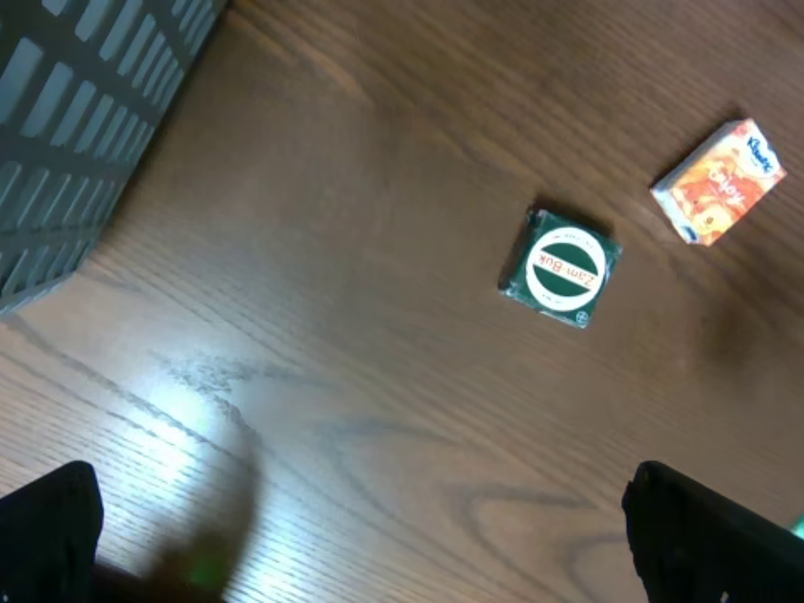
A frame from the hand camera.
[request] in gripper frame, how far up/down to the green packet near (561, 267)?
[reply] Down by 6.6 centimeters.
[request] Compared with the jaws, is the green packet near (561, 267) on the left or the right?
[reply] Right.
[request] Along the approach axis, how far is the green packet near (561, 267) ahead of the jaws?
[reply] ~26.6 centimeters.
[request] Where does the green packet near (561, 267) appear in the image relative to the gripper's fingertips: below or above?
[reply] Above.
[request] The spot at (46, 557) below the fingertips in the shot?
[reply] Yes.
